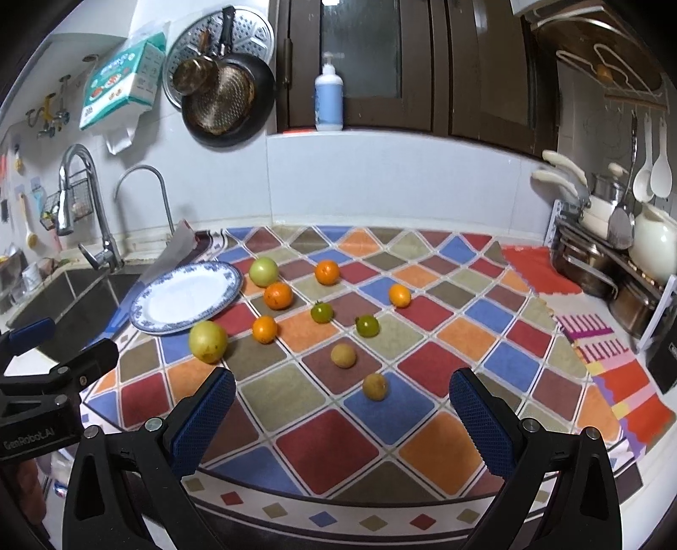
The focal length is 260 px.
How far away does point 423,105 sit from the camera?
1.548 ft

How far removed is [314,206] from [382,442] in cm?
49.0

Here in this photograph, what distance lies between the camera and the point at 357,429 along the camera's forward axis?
21.7 centimetres

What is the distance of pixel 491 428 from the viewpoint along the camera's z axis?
0.067 meters

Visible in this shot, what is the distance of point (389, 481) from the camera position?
172 mm

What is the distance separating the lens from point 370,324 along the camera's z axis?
1.041ft

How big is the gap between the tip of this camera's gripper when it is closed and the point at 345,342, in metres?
0.190

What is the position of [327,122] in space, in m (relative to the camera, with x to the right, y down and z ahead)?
(-0.031, -0.353, 0.461)

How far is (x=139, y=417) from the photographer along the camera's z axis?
0.198 metres

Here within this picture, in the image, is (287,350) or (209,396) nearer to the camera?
(209,396)

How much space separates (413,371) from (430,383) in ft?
0.082

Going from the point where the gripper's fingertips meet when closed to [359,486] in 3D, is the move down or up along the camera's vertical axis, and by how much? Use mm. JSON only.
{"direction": "down", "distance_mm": 122}

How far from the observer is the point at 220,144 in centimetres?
46.2

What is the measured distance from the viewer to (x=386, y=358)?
29.4 centimetres

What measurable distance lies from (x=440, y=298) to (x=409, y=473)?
282 millimetres

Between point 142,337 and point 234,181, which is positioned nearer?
point 142,337

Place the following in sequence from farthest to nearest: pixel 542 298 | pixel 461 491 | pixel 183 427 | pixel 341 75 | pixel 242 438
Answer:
1. pixel 341 75
2. pixel 542 298
3. pixel 242 438
4. pixel 461 491
5. pixel 183 427

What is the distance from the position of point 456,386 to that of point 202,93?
2.044 feet

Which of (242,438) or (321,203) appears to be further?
(321,203)

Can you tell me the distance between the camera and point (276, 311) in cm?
37.1

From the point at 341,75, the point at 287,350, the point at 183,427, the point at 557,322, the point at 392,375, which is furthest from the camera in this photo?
the point at 341,75

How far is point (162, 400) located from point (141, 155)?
24.89 inches

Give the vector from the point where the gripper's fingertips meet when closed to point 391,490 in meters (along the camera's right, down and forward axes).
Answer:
(0.039, 0.125, 0.035)

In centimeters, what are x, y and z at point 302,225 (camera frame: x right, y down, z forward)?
(-8.7, -14.4, 55.6)

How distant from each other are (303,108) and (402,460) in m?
0.660

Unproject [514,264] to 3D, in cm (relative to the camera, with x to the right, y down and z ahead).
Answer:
(39.3, -6.3, 50.1)

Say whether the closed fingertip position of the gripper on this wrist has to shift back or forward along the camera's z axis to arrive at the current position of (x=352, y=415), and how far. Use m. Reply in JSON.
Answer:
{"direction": "forward", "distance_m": 0.101}
